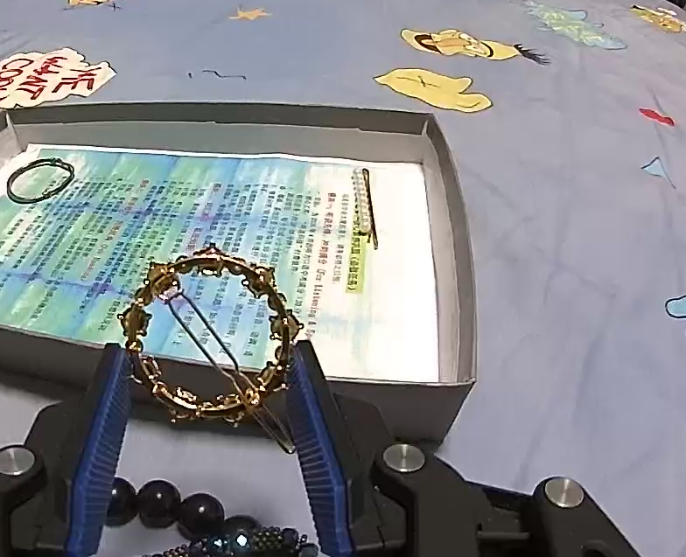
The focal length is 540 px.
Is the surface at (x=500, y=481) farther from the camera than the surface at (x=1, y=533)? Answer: yep
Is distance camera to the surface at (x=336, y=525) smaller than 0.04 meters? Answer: nope
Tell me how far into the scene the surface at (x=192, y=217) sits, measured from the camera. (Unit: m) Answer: 0.280 meters
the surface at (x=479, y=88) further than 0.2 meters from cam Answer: yep
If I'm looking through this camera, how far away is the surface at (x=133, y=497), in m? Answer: 0.157 meters
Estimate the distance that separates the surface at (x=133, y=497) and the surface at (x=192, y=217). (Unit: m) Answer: 0.163 meters
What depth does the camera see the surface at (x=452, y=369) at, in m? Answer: 0.202 meters
